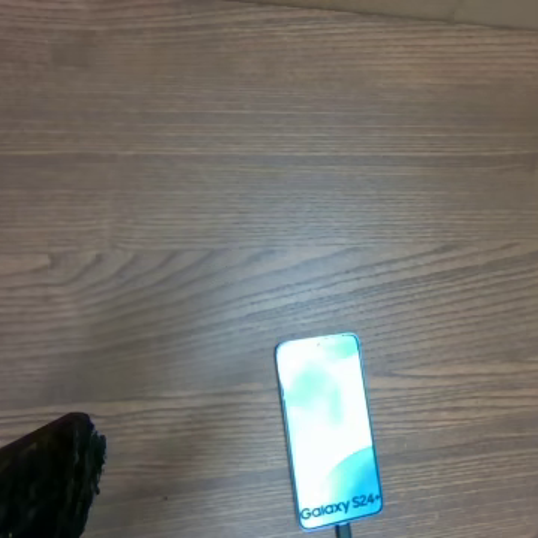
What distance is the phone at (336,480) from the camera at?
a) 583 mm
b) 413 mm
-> b
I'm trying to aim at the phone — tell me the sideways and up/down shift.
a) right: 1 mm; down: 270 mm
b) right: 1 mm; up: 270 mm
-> a
